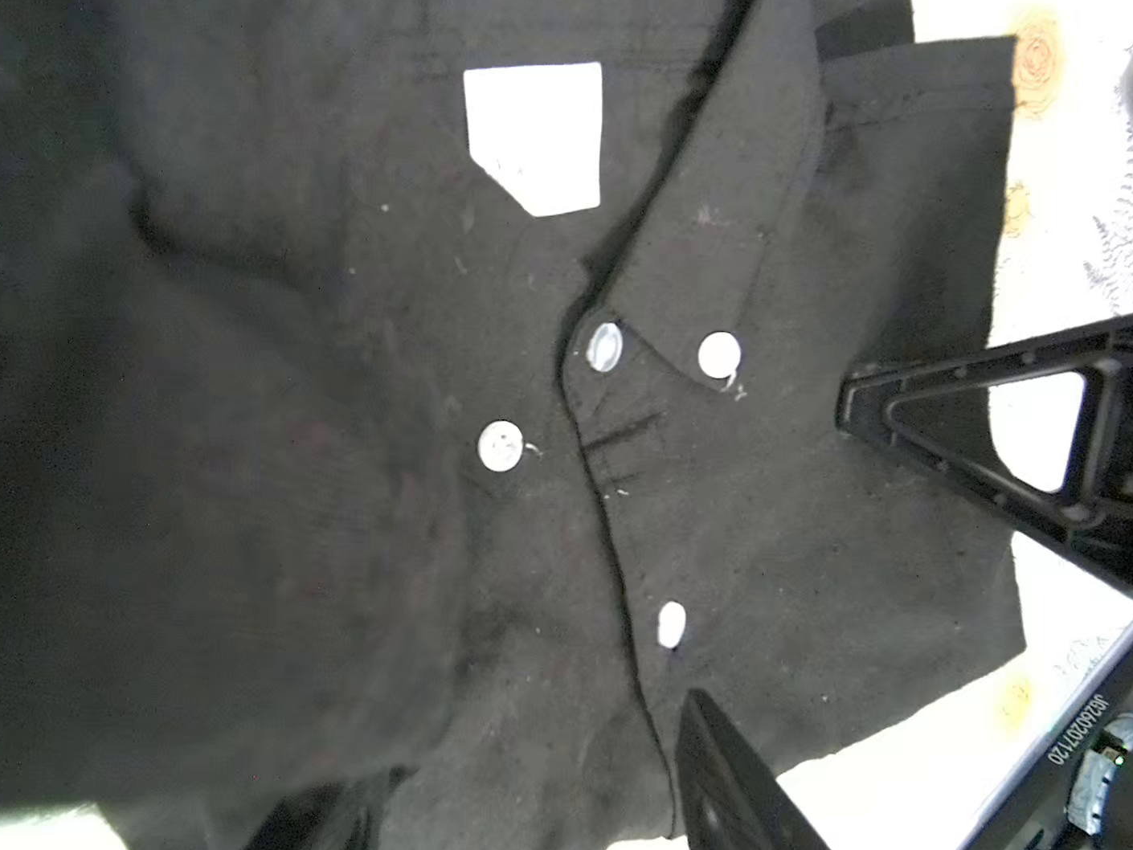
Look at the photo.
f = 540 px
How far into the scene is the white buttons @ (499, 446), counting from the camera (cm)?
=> 13.4
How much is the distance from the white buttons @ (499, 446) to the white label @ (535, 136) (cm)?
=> 6.9
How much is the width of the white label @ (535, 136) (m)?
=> 0.032
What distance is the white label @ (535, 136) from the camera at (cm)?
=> 12.6
